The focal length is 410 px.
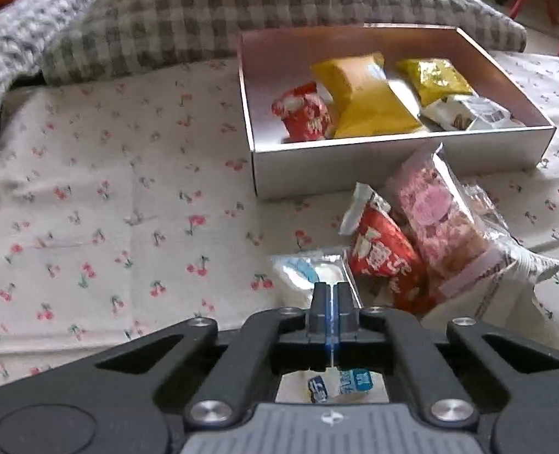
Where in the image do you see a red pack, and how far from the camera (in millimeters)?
(383,247), 229 millimeters

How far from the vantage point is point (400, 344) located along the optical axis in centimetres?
8.5

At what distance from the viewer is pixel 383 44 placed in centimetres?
40.6

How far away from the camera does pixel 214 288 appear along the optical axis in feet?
0.837

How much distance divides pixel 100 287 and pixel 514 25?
59.2 centimetres

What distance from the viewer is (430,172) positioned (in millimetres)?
245

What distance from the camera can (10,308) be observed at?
0.795 feet

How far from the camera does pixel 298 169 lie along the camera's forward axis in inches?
10.86

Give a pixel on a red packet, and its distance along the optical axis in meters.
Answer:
(304, 112), 0.312 meters

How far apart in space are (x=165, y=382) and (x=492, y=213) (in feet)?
0.823

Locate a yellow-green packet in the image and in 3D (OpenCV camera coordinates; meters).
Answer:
(435, 79), at (0.150, -0.143, 0.357)

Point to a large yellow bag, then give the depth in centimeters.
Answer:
[367, 96], 30.6 centimeters

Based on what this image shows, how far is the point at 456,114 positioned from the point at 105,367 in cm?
32.7

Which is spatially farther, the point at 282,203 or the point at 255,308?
the point at 282,203

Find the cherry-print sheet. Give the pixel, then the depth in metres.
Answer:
(76,219), 0.293 metres

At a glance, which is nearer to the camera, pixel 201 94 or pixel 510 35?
pixel 201 94

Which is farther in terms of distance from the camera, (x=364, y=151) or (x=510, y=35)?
(x=510, y=35)

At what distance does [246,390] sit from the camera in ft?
0.228

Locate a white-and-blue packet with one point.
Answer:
[298,274]

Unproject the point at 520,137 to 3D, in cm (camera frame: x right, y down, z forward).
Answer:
(19.0, -7.0, 27.8)

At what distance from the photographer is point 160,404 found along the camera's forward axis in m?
0.068

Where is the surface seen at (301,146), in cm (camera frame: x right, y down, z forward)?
(1.4, -5.2, 26.1)

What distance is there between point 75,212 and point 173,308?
125 millimetres
